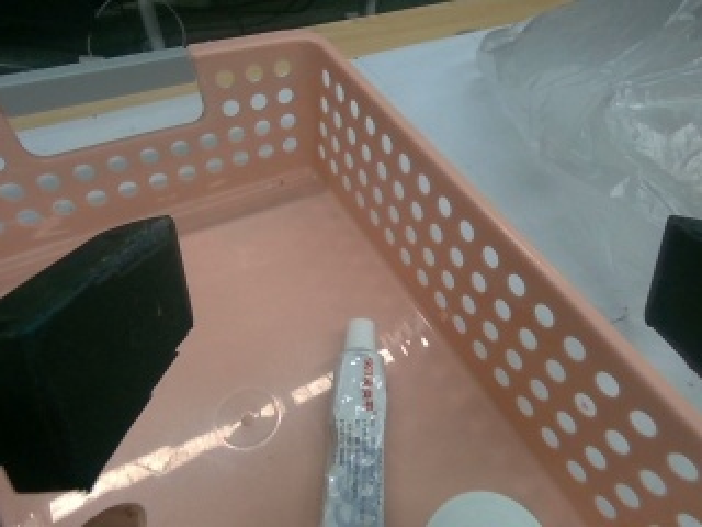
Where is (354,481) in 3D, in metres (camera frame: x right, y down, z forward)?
(0.002, 0.080, 0.175)

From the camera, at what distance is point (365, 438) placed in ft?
0.60

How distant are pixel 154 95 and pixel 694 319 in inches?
13.21

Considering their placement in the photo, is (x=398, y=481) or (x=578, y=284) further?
(x=578, y=284)

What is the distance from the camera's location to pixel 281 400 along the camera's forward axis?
207 millimetres

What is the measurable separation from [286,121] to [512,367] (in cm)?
17.6

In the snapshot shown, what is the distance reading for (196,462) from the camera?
0.626 feet

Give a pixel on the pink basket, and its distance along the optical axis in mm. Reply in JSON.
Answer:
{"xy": [501, 319], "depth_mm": 183}

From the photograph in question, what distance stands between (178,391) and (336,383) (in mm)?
68

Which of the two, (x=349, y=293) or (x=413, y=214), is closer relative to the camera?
(x=413, y=214)

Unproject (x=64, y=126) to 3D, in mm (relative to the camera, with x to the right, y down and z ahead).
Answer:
(-172, -83, 302)

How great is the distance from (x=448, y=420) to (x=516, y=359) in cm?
4.4

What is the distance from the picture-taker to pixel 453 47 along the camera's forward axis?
41.0 centimetres

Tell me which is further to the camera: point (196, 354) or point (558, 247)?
point (558, 247)

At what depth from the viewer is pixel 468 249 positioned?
187 mm

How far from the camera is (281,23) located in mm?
1762

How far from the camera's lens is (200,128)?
0.808 feet

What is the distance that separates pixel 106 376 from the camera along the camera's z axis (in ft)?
0.22
